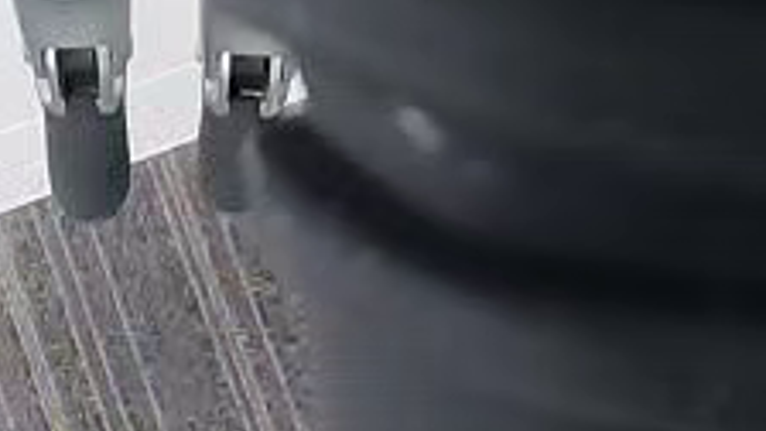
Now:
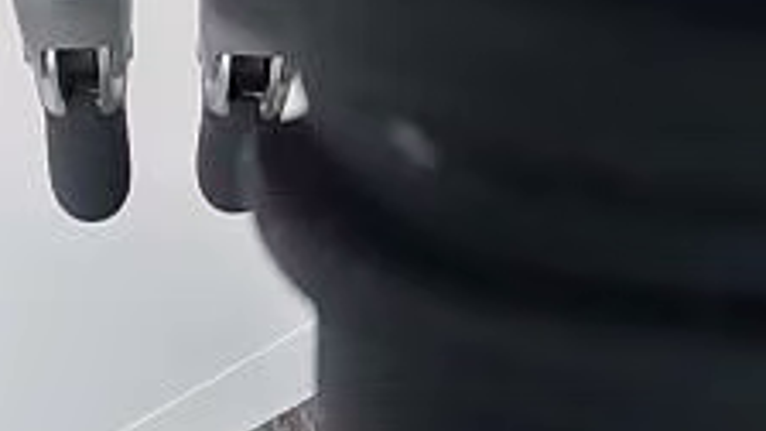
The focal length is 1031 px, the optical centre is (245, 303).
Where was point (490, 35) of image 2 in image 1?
on the gripper
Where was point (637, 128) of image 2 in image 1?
on the gripper
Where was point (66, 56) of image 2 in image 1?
on the gripper
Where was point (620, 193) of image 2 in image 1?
on the gripper
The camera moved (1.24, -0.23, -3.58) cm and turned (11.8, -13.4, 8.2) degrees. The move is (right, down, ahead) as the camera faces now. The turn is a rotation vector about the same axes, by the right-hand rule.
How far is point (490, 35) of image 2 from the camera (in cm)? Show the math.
In image 1: it moves with the camera, so can't triangulate
Depth ≈ 5.7 cm
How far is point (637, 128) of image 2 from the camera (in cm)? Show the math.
In image 1: it moves with the camera, so can't triangulate
Depth ≈ 5.7 cm
